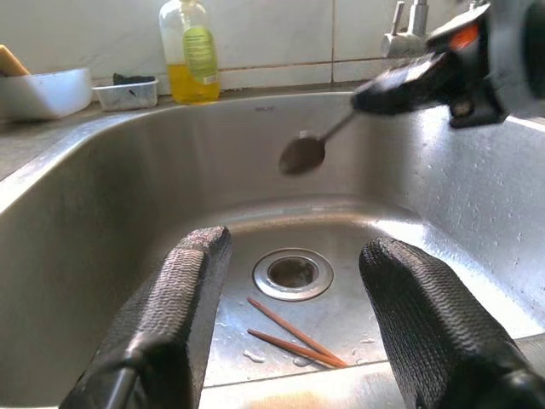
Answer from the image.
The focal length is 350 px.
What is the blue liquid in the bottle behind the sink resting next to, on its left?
The liquid is yellow, not blue; a small white dish is on its left.
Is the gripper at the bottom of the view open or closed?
The gripper is open.
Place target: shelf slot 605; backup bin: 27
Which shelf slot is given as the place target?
The place target is shelf slot 605.
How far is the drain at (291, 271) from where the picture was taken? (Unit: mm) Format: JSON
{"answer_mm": 461}
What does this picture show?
A robot gripper with dark textured fingers reaches into a metal sink, with another dark arm holding a spoon and a bottle standing behind the rim.
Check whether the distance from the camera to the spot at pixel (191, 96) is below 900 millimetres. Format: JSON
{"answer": true}
